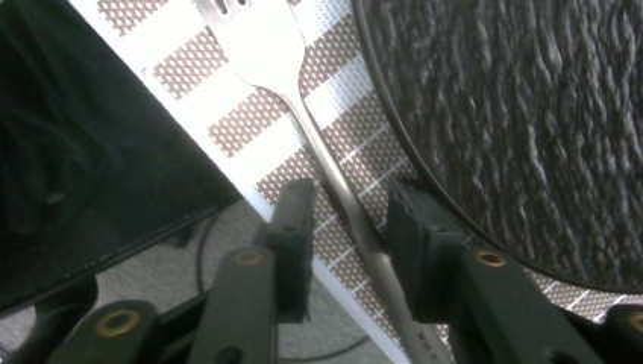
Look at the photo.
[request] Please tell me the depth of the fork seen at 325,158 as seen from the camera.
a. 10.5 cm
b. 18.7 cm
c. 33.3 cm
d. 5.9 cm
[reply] a
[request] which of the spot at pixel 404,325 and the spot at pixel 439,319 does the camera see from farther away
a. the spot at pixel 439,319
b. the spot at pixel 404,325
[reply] b
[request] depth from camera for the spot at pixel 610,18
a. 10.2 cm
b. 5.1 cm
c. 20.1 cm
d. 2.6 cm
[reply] a
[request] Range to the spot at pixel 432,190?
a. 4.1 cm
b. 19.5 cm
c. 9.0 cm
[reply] c
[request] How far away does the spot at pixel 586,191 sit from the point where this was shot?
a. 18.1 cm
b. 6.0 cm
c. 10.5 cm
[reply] c
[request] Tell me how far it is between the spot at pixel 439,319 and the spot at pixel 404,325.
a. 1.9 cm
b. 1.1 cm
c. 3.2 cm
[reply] c
